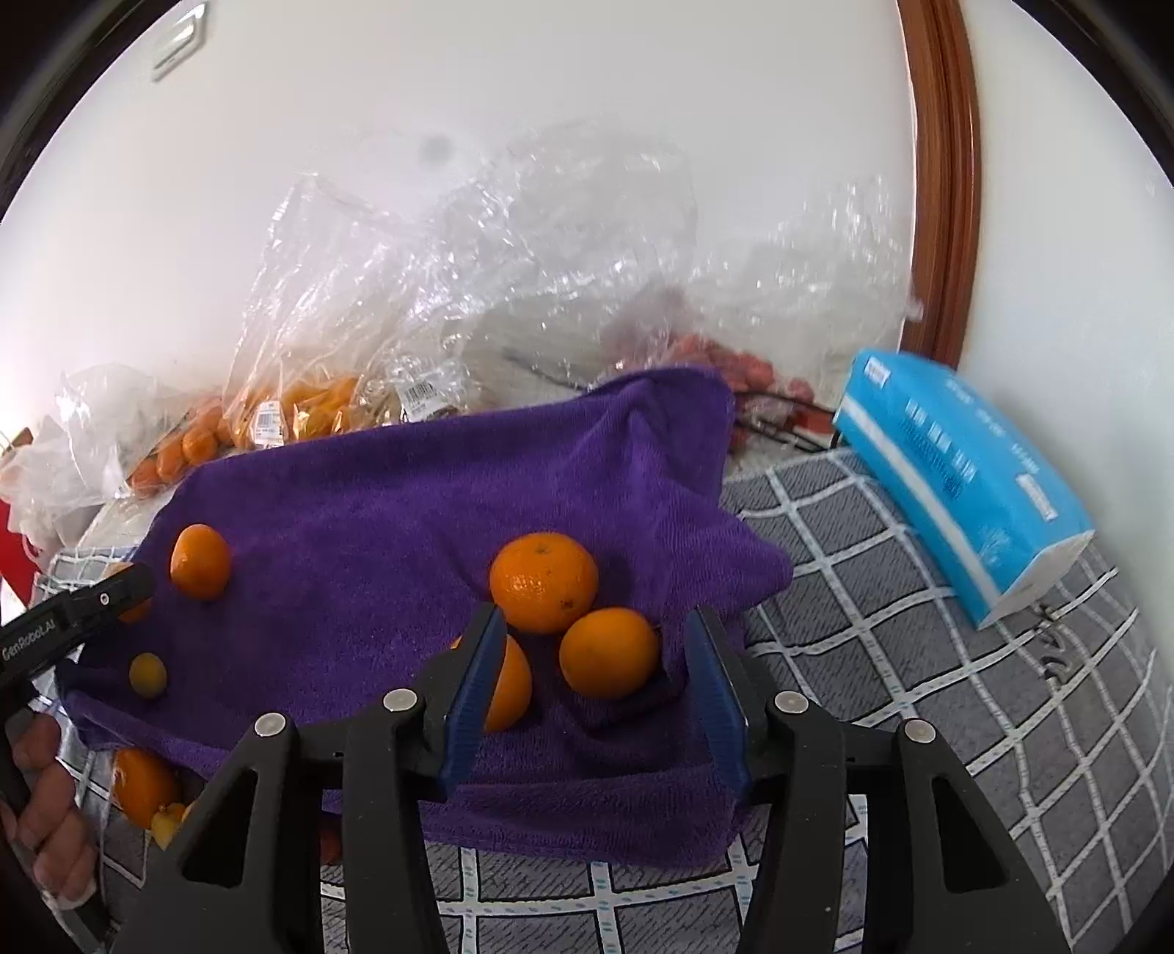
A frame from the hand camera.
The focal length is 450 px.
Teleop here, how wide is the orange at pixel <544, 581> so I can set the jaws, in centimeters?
4.1

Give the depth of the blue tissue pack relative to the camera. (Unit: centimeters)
14.1

